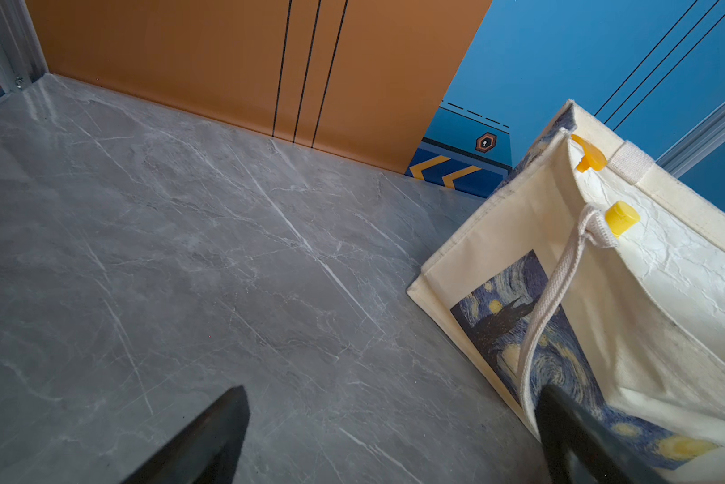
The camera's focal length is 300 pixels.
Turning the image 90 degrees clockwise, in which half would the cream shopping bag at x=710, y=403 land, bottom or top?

bottom

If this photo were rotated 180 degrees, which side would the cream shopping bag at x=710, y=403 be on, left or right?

left

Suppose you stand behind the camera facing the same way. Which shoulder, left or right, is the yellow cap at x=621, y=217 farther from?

left

